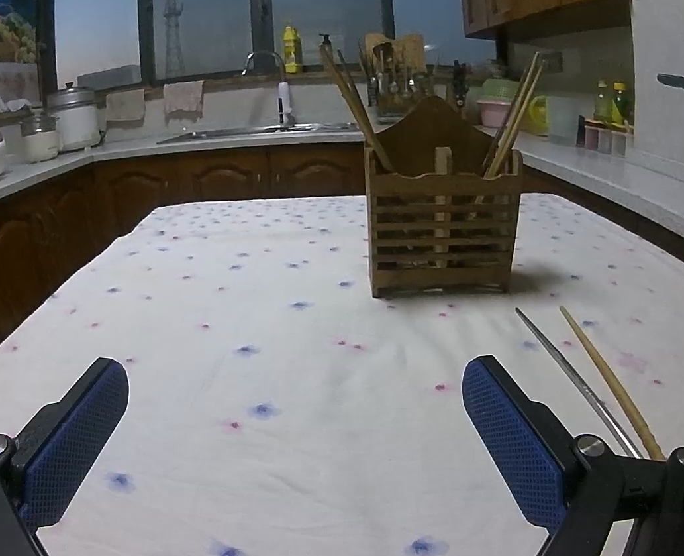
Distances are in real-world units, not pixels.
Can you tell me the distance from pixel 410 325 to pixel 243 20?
2036 millimetres

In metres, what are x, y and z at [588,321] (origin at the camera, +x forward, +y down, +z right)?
(0.323, 0.043, 0.226)

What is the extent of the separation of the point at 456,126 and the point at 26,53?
2383mm

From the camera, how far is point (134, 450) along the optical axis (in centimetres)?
20.1

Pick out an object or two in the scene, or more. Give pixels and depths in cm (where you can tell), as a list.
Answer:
- wooden chopstick (612, 382): 24.4 cm
- metal chopstick (572, 374): 25.9 cm
- flowered tablecloth (244, 338): 31.8 cm
- wooden slatted utensil holder (443, 232): 36.3 cm
- sink (257, 131)

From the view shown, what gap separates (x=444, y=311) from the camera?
1.169ft

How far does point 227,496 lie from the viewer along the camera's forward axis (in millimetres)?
181

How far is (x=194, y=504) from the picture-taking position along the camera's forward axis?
17.4cm

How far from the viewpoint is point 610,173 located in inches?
27.98

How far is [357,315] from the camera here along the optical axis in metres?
0.353

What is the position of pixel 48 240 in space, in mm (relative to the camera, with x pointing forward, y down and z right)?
(1072, -104, -943)

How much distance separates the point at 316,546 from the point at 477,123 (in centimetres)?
191.2

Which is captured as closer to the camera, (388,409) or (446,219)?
(388,409)

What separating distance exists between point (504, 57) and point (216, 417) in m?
2.270

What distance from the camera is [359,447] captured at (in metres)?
0.216

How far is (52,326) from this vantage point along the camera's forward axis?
310 mm

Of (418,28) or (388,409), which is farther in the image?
(418,28)
